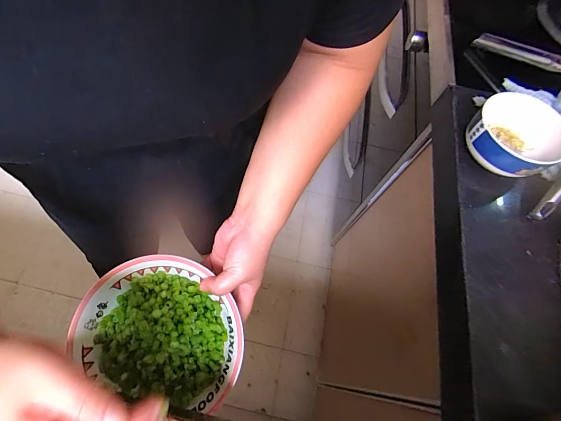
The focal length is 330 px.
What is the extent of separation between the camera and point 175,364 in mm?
337

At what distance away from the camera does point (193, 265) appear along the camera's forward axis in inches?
14.12

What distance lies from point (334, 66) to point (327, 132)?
0.060 m

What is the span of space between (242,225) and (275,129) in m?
0.108

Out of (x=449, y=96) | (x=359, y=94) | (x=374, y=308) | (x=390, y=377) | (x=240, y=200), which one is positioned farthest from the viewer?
(x=374, y=308)

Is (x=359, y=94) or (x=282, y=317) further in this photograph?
(x=282, y=317)

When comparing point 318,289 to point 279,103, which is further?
point 318,289

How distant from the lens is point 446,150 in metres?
0.481

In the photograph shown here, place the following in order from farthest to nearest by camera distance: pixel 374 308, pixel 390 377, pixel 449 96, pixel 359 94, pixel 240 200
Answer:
pixel 374 308
pixel 390 377
pixel 449 96
pixel 240 200
pixel 359 94

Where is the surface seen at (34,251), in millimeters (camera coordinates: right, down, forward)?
(-886, 147, 1092)

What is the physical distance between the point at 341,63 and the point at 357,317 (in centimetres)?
106.6

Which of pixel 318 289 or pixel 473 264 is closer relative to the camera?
pixel 473 264

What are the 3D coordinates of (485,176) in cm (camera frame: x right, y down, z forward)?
(27.0, -4.6, 46.5)

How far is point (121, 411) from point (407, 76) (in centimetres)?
88.0

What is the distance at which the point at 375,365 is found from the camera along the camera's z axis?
1.104 m

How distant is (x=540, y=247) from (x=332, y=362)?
38.08 inches

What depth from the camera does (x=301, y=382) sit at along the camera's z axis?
102.7 centimetres

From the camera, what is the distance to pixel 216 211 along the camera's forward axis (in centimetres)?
45.2

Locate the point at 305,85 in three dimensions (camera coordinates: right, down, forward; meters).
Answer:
(0.022, -0.120, 0.317)

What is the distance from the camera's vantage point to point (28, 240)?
110.2cm

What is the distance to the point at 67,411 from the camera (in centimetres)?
16.9

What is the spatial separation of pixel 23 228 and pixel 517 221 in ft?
4.649

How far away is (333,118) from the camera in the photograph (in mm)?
325
